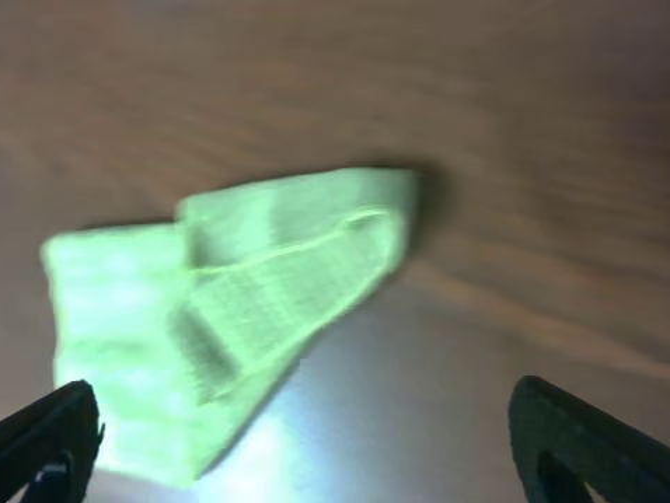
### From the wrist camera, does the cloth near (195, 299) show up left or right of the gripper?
left

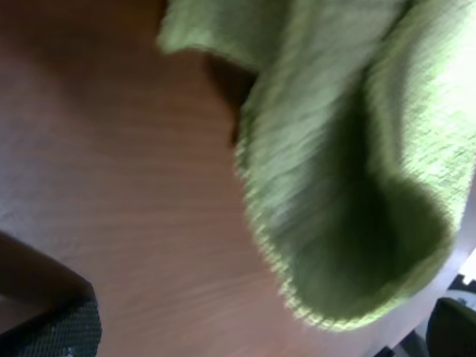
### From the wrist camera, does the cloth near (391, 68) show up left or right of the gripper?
right

